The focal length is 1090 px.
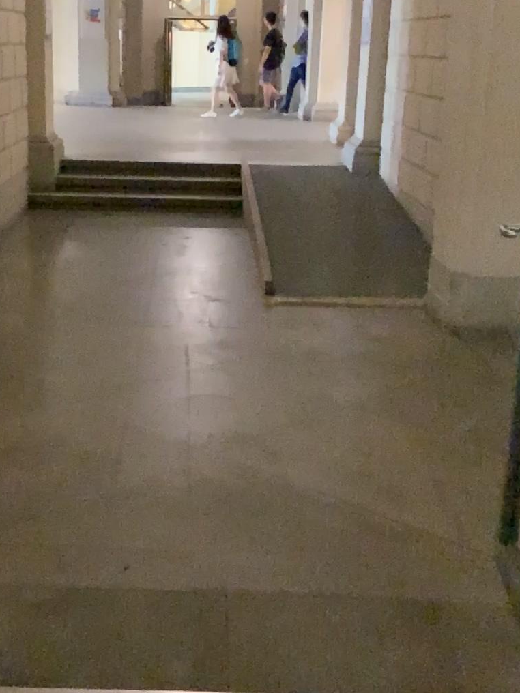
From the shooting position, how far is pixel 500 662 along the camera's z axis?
9.24 feet

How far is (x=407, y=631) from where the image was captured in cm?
295

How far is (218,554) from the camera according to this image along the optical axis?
3.34 m

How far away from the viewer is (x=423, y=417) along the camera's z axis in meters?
4.62

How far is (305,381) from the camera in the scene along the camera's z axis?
498cm

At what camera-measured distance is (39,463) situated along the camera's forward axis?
3.96 metres

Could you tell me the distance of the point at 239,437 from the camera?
14.1 ft

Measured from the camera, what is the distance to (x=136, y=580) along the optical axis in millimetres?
3152

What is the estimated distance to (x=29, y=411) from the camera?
14.7ft
